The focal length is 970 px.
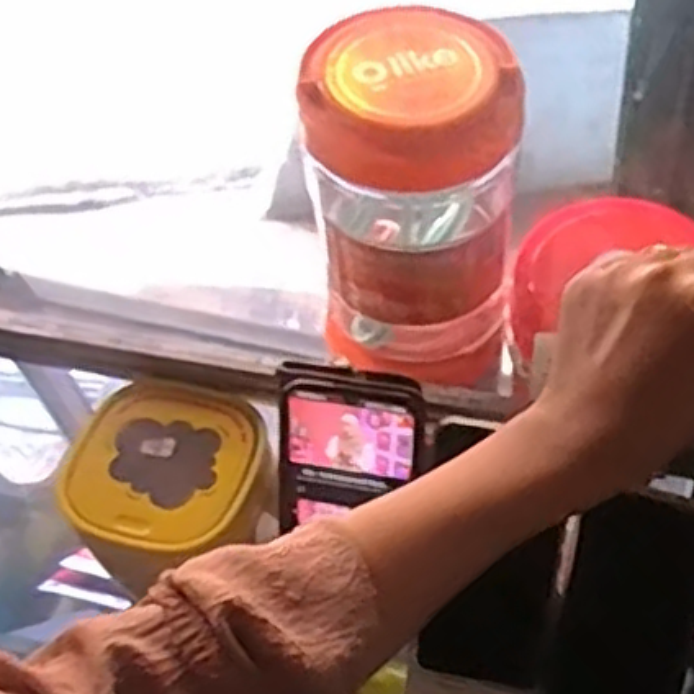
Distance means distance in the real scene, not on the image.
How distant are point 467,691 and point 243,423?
207 mm

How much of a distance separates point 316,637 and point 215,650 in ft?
0.12

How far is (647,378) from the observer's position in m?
0.38

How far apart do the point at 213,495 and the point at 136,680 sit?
204 mm

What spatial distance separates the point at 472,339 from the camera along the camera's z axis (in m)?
0.57

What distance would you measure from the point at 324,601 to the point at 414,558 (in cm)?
4.2

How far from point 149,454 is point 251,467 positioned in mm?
58

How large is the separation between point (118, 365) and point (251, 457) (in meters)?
0.11

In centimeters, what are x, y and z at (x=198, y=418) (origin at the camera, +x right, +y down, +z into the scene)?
(-8.4, 4.4, 58.6)

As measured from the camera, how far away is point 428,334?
572 millimetres

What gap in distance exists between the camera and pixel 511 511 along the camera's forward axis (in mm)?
390

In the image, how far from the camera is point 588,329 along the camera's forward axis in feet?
1.33

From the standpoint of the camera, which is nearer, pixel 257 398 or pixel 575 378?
pixel 575 378

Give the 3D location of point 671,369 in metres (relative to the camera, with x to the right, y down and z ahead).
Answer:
(0.129, 0.008, 0.378)

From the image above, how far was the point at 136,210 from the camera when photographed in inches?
94.06

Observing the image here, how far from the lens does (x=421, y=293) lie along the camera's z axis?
53.8 centimetres

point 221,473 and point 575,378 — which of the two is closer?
point 575,378

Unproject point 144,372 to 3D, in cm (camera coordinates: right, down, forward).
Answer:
(-11.9, 1.8, 61.6)

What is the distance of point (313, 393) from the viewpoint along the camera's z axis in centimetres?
53.1

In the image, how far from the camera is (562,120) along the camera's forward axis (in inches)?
80.50
